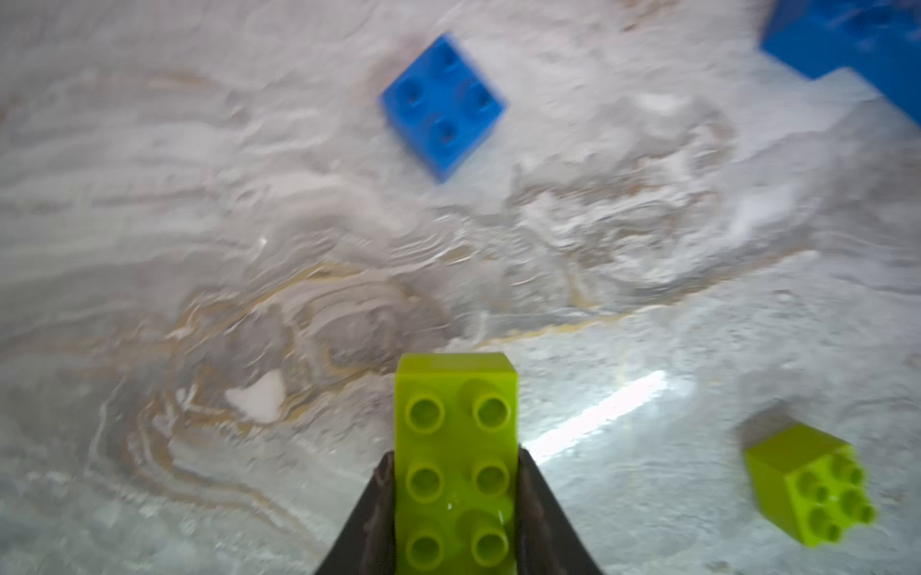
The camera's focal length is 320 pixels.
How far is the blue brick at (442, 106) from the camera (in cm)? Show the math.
Actual size ≈ 3.5 cm
Edges: (408, 67), (477, 146)
Size in pixels = √((477 - 408)² + (146 - 67)²) = 105 px
Depth = focal length · actual size / size in pixels = 320 · 3.5 / 105 = 10.7 cm
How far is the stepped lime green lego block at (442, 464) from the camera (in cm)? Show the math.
Actual size ≈ 3.1 cm
Edges: (395, 464), (517, 464)
Size in pixels = 517 - 395 = 122 px
Depth = focal length · actual size / size in pixels = 320 · 3.1 / 122 = 8.1 cm
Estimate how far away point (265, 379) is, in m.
0.126
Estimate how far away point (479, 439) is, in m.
0.081
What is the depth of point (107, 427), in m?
0.120
